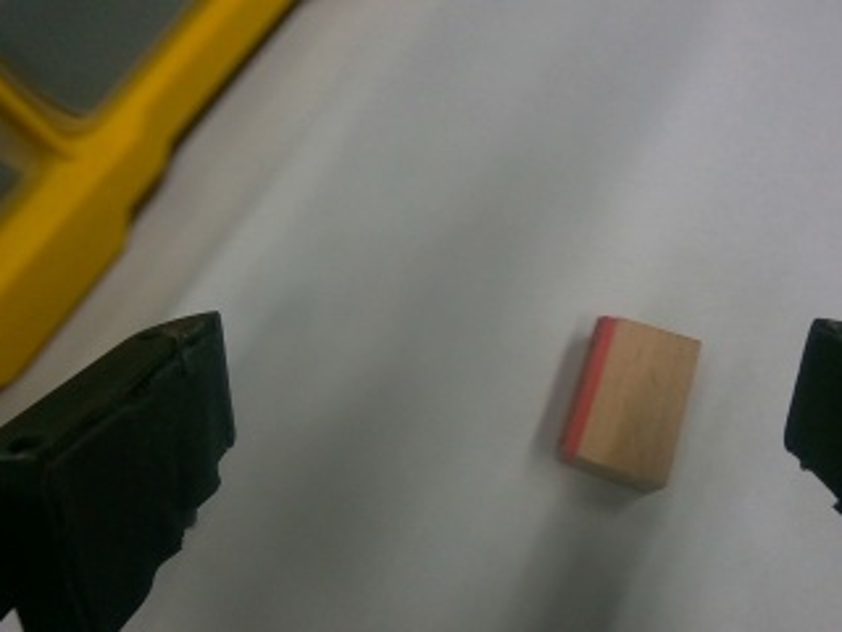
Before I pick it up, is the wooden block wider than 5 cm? no
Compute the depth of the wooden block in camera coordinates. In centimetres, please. 13.0 cm
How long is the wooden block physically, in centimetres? 3.6 cm
